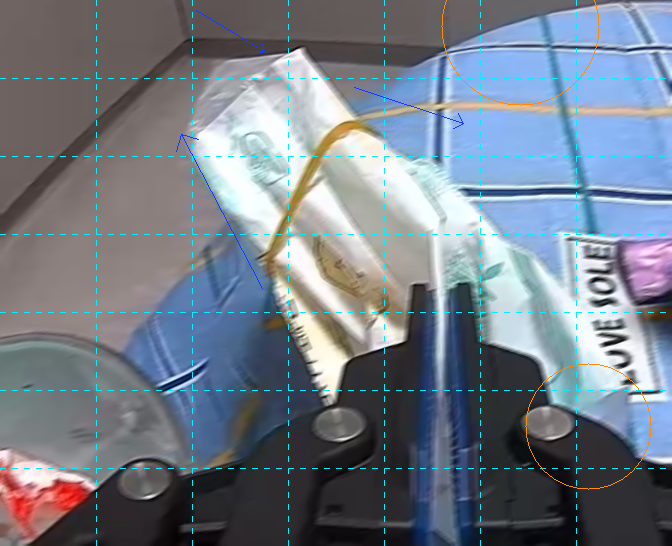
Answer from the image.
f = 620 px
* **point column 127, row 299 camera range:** 118.5 cm
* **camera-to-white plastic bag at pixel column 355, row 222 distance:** 15.3 cm
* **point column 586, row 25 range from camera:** 42.7 cm
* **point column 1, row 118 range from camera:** 122.5 cm
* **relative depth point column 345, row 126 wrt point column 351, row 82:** -144.0 cm
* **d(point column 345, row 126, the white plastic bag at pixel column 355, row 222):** 2.4 cm
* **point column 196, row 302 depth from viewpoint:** 48.9 cm
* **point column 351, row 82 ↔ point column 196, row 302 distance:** 123.0 cm
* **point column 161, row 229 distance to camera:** 130.9 cm
